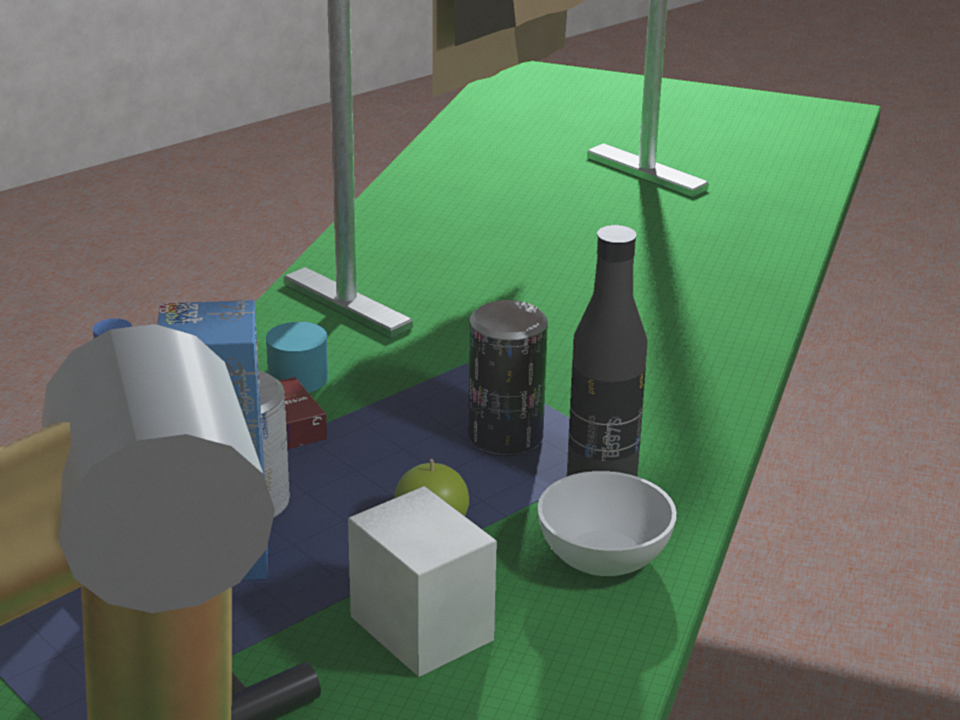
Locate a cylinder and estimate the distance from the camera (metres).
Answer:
(298, 354), 1.528 metres

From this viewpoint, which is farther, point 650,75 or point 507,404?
point 650,75

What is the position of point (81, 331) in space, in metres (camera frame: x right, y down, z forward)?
(-0.786, -0.056, 3.336)

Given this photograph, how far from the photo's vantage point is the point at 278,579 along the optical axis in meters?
1.305

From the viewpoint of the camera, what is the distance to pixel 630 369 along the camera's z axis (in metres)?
1.346

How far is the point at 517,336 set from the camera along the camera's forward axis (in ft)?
4.595

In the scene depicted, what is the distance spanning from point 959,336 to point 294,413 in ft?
7.258

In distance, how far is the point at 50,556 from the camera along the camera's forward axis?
733mm

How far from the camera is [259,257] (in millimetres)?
3632

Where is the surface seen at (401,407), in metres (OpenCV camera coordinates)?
(-0.071, 0.043, 1.529)

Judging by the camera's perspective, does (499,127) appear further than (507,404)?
Yes

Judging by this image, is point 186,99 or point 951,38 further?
point 951,38

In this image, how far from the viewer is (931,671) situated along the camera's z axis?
2482mm

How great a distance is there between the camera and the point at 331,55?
1.558 meters

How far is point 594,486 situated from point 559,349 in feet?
0.943

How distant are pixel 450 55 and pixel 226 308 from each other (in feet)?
1.787

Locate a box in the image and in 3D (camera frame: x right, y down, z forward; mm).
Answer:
[422,579], at (-40, 152, 1168)

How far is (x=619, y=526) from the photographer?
53.55 inches

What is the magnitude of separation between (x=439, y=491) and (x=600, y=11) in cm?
381.2
